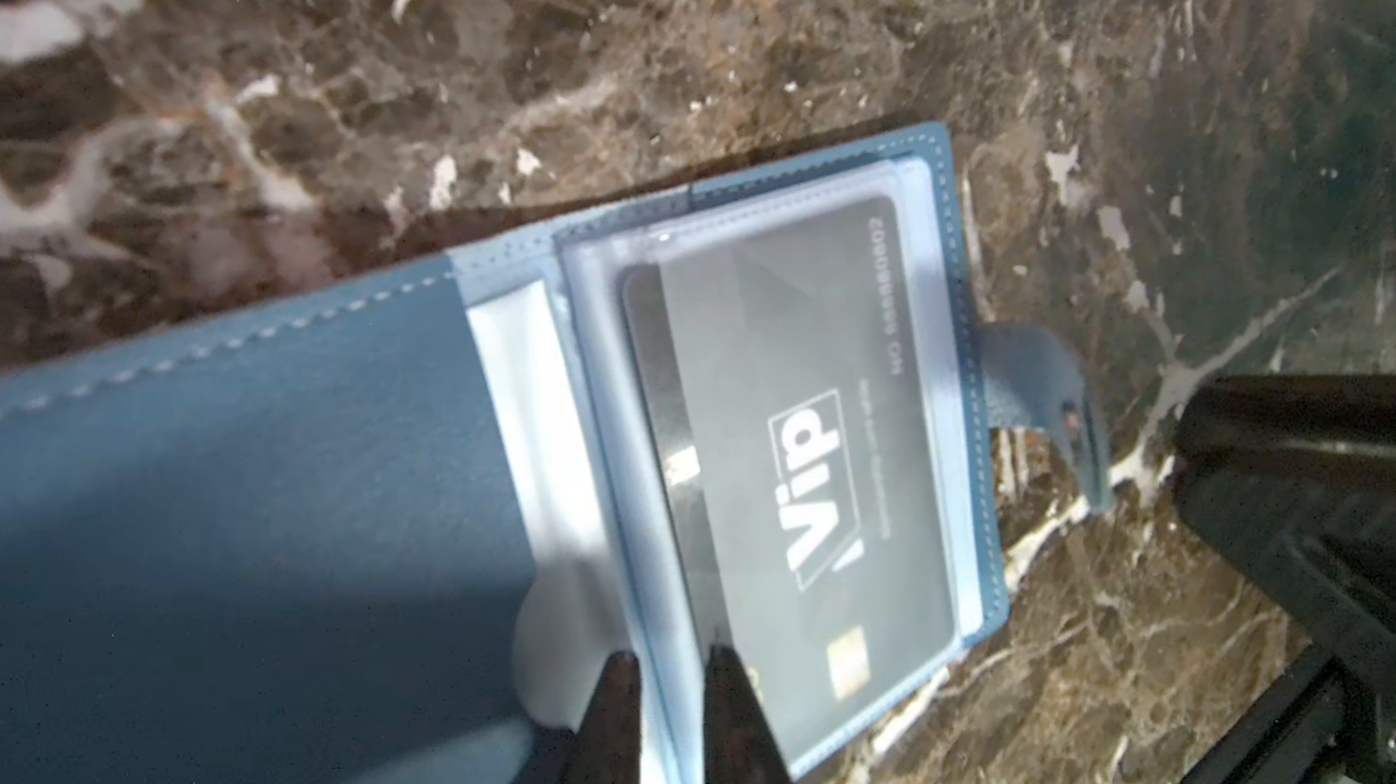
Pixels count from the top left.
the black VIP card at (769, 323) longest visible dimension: 3.3in.
